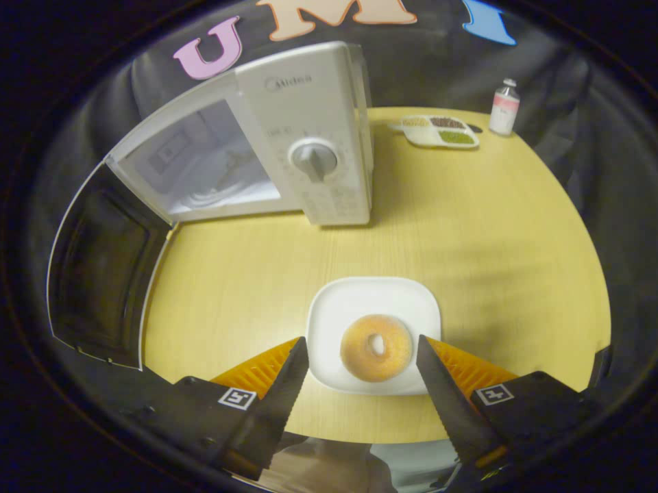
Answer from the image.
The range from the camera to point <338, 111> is 13.5 centimetres.
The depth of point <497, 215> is 24.0 centimetres.
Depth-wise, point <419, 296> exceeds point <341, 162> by 3.2 centimetres.
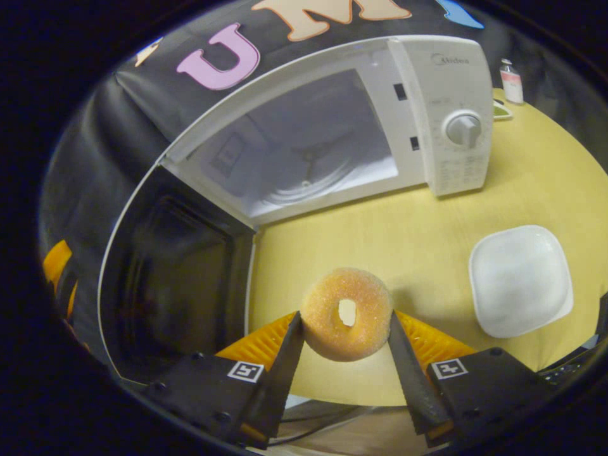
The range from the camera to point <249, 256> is 36.3 centimetres.
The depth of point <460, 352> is 5.8 centimetres.
